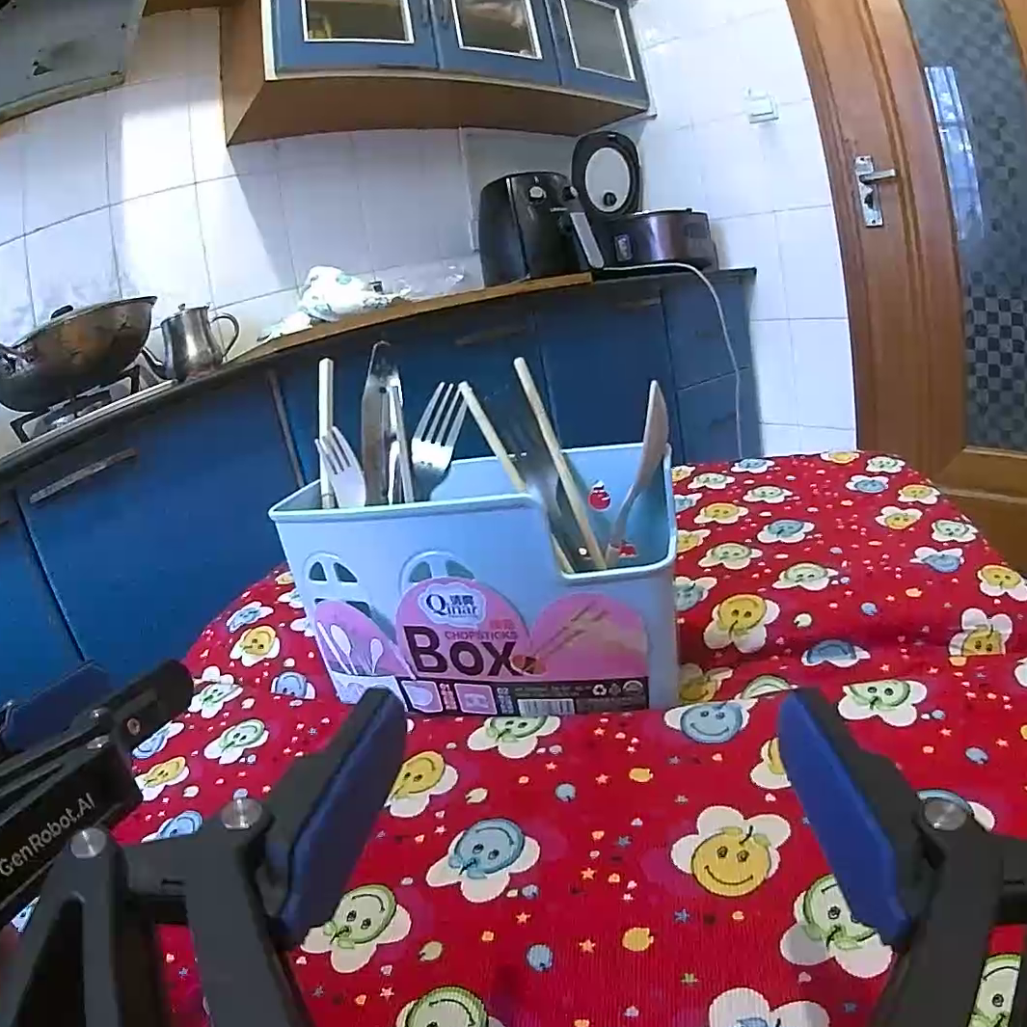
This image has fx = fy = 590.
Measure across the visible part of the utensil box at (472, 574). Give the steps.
True size ≈ 12.7 cm
Edge pixels: (471, 459), (474, 714)
Size in the image = sqrt((474 - 471)^2 + (714 - 459)^2) = 255 px
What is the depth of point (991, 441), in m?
1.176
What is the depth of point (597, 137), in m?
1.332
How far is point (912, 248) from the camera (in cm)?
110.8
